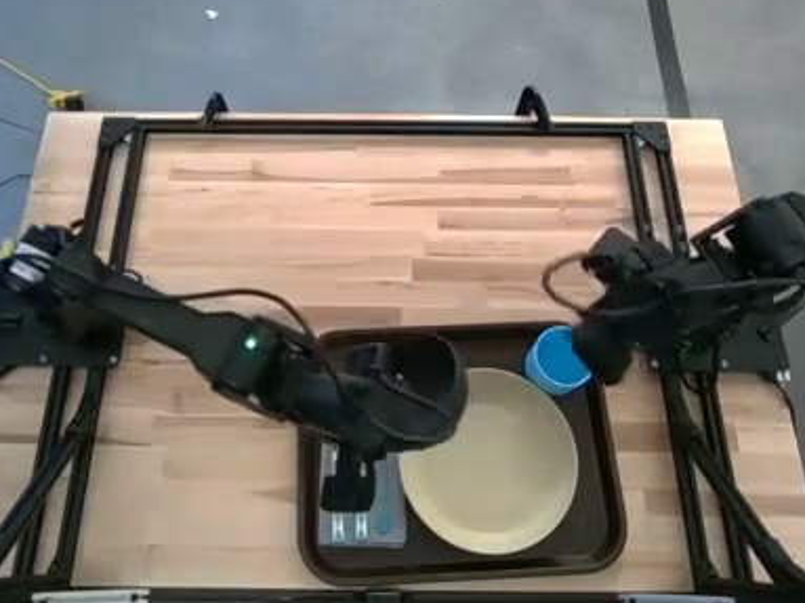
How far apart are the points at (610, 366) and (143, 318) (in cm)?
44.1
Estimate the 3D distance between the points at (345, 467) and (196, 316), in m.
0.224
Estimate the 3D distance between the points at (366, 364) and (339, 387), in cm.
16.2
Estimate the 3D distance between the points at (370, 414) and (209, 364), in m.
0.151
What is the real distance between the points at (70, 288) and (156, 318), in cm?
8.3
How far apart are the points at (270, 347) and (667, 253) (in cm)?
44.5
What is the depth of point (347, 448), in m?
0.698
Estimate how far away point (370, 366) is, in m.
0.728
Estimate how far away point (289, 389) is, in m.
0.606
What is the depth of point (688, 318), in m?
0.550
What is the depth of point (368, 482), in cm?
67.0
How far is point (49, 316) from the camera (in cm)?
87.5
